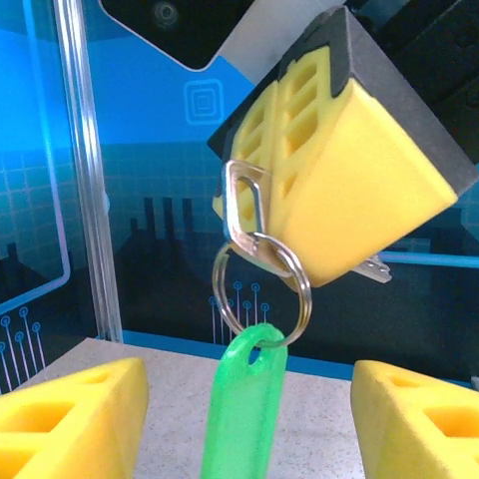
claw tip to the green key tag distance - 0.01 meters.
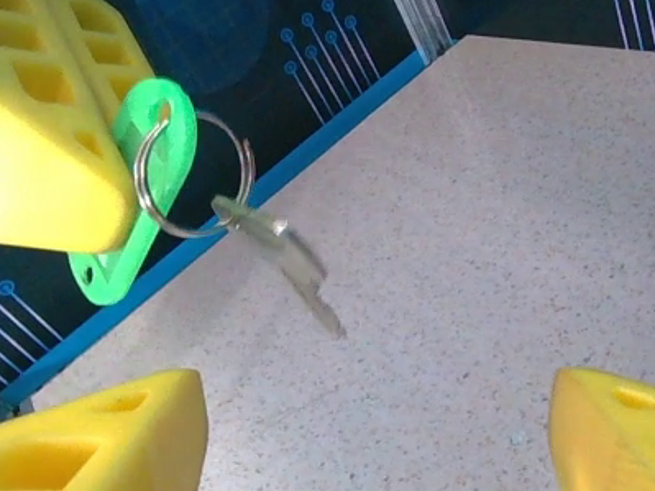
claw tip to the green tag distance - 0.06 meters.
